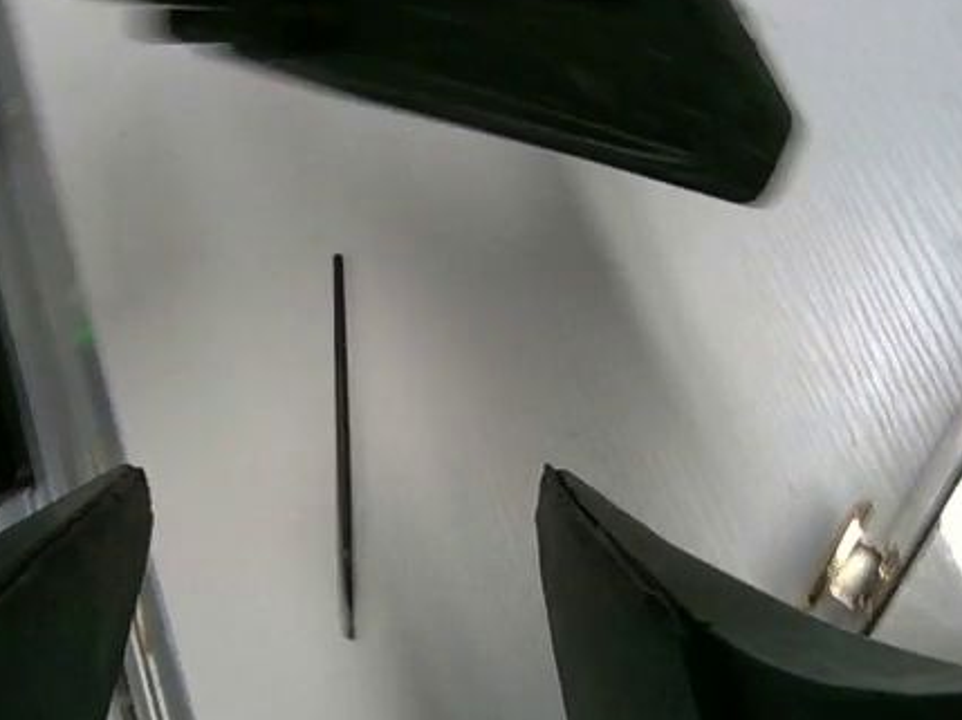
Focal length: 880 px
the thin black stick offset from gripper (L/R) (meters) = 0.012 left
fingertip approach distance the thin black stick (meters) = 0.192
